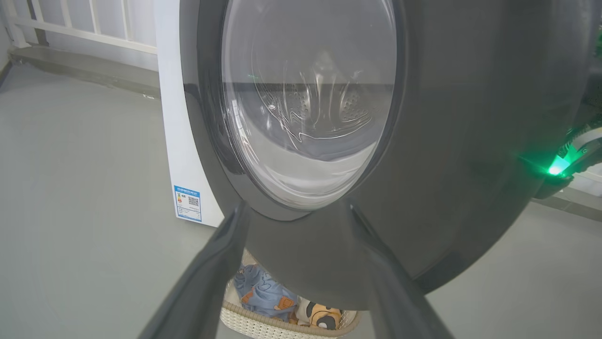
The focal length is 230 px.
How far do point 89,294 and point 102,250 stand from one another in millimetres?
112

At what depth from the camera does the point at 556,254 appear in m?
0.94

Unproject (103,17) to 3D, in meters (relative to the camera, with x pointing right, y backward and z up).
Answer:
(-1.065, -1.166, 0.903)

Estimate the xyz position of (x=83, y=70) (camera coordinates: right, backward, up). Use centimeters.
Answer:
(-121.7, -121.9, 63.6)

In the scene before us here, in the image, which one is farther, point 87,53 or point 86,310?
point 87,53

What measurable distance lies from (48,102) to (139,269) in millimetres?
1129

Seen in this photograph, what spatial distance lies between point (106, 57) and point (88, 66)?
12.2cm

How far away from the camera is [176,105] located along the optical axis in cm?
45.3

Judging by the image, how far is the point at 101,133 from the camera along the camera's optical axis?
3.035 ft

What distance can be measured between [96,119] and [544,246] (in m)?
2.08

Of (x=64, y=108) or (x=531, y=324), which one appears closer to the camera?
(x=531, y=324)

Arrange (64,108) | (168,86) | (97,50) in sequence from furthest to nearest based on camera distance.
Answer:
1. (97,50)
2. (64,108)
3. (168,86)

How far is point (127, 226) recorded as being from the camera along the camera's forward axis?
0.61 m

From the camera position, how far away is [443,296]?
656 millimetres

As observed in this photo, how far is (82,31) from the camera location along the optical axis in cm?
120.9

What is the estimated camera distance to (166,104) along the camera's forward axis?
17.87 inches

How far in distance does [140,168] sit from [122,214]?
0.23 meters

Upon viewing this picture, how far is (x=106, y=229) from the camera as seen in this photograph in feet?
1.93

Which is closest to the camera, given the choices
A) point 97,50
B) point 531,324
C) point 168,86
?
point 168,86

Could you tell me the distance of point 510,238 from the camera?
96.8 centimetres

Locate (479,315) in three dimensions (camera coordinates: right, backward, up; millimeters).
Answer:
(505, -631, -373)

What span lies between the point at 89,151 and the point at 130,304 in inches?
26.09

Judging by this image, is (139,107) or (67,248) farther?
(139,107)
